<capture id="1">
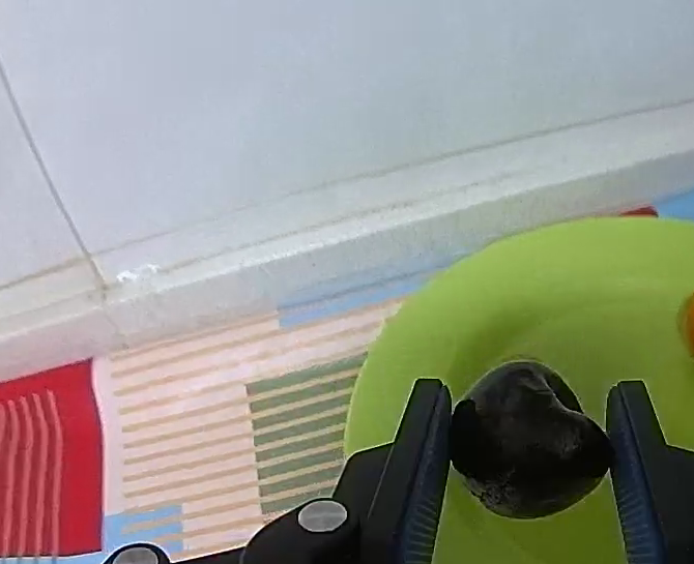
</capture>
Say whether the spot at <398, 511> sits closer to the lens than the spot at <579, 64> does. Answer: yes
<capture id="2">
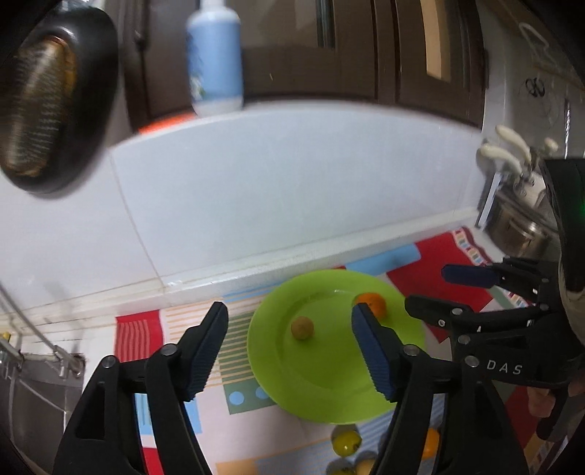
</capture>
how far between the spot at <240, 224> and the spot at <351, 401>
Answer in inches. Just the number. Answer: 9.5
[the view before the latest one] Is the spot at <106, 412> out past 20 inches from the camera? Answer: no
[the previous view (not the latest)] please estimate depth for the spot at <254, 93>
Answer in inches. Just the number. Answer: 9.9
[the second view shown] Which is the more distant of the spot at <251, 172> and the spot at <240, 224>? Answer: spot at <240, 224>
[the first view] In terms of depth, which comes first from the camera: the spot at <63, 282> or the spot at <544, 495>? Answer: spot at <544, 495>
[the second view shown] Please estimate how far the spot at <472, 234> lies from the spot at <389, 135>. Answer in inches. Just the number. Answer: 13.7
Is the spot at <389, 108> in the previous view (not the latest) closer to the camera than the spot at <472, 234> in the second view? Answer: yes
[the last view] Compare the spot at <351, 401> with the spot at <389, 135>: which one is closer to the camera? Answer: spot at <351, 401>
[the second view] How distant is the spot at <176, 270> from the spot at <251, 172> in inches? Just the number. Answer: 6.6
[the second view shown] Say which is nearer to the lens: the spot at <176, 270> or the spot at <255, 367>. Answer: spot at <255, 367>
